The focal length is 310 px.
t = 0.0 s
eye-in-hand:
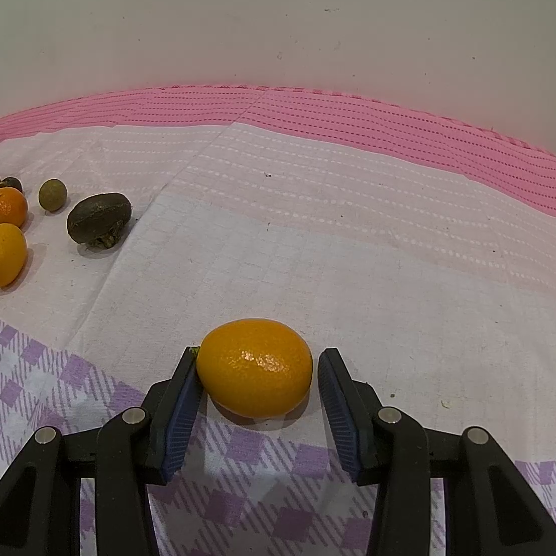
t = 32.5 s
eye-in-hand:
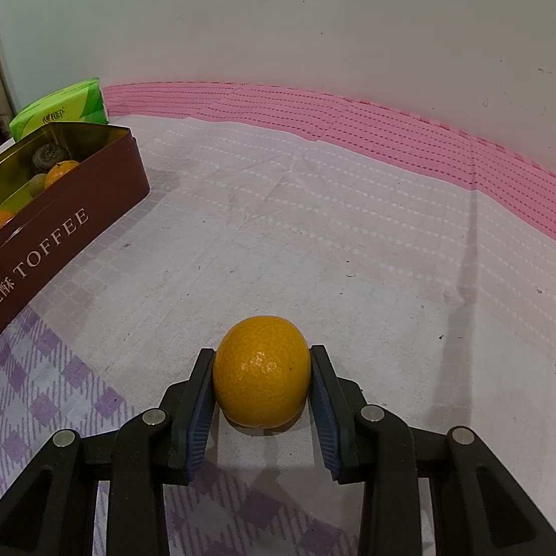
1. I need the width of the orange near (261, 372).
About 3.3cm.
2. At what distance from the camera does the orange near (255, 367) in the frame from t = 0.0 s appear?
About 9.6cm.
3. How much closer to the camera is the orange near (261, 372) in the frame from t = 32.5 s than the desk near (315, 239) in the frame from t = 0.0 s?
8.1cm.
